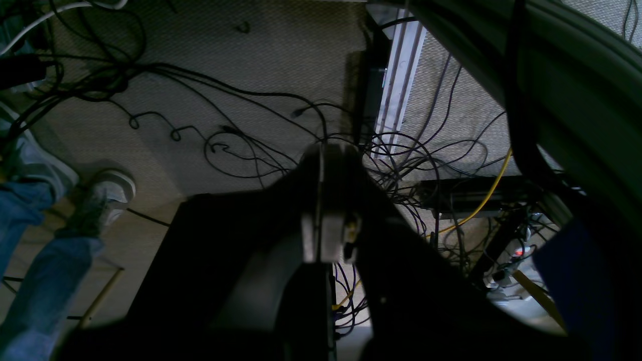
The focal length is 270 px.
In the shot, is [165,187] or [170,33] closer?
[170,33]

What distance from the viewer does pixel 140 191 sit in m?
0.988

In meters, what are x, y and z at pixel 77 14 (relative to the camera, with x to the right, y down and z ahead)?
(-0.575, -0.390, 0.616)

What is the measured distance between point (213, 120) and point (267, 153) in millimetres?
179

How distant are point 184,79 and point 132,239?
0.783 metres

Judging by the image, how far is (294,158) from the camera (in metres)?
0.853

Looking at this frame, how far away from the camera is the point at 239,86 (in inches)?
27.97

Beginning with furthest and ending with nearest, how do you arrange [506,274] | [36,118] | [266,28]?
1. [506,274]
2. [36,118]
3. [266,28]

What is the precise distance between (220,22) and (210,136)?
0.317m

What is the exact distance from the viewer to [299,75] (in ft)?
2.238

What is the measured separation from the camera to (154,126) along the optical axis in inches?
31.51

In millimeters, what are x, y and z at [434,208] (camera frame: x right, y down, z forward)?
(405, 95, 1020)

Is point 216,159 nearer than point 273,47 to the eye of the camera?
No

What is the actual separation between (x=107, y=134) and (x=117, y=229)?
17.58 inches

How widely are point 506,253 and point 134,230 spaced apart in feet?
4.947

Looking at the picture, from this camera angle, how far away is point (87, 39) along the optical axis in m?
0.650

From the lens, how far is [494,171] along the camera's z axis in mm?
905

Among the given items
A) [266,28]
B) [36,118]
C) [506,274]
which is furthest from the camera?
[506,274]

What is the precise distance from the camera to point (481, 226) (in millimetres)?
1103

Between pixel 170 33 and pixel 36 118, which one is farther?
pixel 36 118

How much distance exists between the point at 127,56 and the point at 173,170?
0.361 m

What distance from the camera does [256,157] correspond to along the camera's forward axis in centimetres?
85.3

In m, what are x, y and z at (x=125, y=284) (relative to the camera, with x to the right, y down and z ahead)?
(-0.989, 0.496, 1.331)
